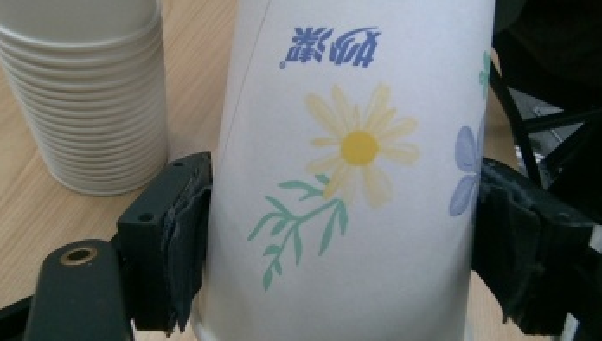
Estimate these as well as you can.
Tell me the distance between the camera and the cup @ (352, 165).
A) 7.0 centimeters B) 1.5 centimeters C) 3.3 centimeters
A
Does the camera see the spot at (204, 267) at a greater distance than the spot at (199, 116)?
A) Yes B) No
B
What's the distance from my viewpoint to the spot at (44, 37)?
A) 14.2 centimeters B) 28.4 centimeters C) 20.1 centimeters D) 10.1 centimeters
A
